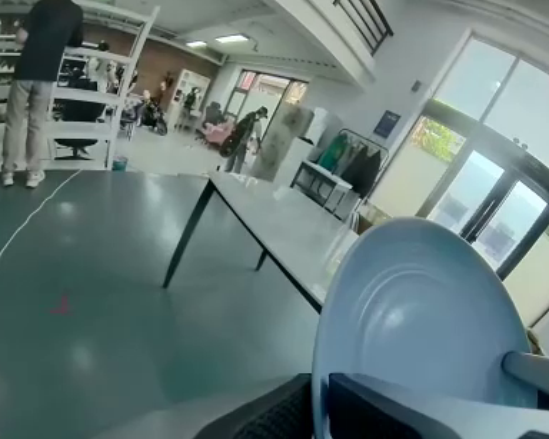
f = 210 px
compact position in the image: Not found.
